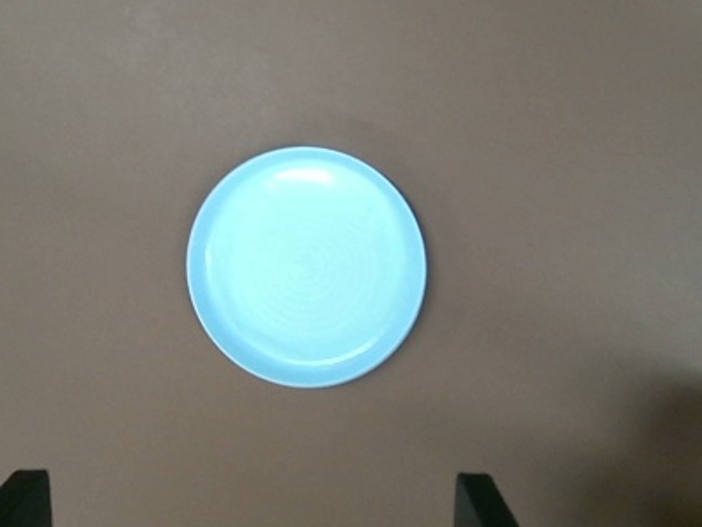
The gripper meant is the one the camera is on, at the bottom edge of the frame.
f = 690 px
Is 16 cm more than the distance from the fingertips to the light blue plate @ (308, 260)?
no

